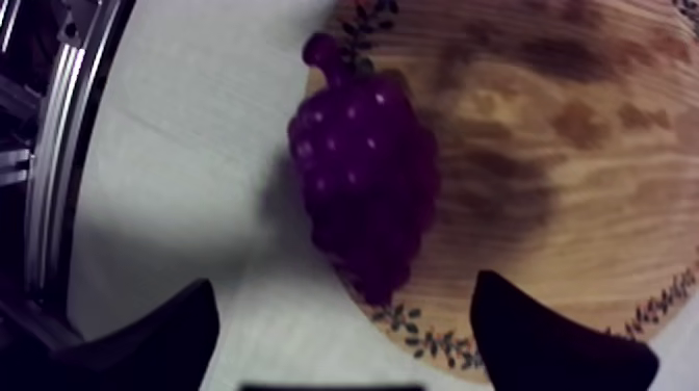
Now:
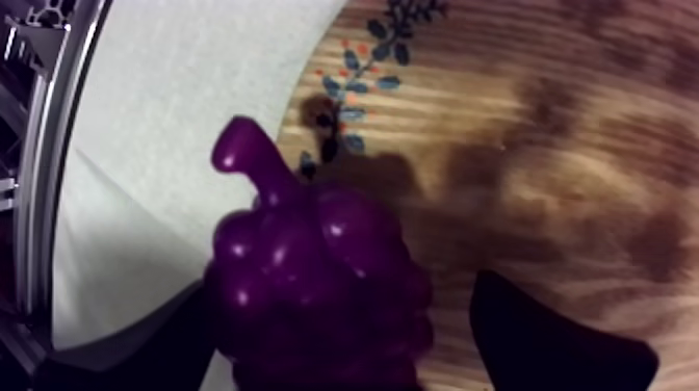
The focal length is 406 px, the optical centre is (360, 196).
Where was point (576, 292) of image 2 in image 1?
[524, 157]
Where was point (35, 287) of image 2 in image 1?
[47, 256]
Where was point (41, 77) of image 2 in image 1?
[68, 47]
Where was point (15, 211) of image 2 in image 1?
[29, 182]
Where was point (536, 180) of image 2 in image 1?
[486, 82]
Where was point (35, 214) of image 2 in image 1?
[55, 178]
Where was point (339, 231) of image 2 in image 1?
[382, 99]
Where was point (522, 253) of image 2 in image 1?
[483, 131]
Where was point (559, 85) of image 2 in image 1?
[493, 24]
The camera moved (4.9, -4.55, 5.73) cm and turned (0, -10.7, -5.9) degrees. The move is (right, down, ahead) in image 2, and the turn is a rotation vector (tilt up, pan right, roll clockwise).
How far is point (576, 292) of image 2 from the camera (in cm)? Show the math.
In image 1: (524, 157)
Lens distortion: too large to triangulate
Depth ≈ 12.9 cm
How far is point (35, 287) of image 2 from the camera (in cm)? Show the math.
In image 1: (47, 256)
Lens distortion: too large to triangulate
Depth ≈ 22.8 cm
